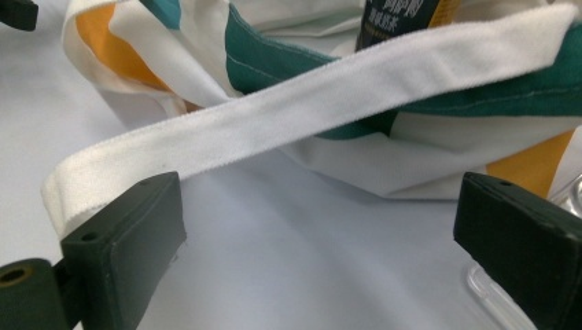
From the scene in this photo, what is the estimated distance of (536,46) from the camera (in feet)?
0.340

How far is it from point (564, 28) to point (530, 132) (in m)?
0.056

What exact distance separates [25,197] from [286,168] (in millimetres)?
163

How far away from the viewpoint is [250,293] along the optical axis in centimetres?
14.8

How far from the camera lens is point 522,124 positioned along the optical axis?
0.466 feet

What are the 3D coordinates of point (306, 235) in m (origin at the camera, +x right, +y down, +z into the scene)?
(0.009, 0.039, 0.165)

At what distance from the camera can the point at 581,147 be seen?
194 millimetres

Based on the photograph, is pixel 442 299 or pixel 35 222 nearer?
pixel 442 299

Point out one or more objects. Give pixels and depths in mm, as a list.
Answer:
- white strap [288, 112]: 118 mm

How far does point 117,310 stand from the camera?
0.059 metres

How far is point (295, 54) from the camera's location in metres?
0.122

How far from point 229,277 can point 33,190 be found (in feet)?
0.464

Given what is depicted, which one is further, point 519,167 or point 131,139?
point 519,167

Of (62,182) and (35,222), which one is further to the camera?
(35,222)

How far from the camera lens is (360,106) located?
111 mm

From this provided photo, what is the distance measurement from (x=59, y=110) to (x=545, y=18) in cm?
29.6

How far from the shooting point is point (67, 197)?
0.102 meters

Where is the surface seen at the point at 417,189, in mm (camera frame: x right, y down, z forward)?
(70, 13, 163)
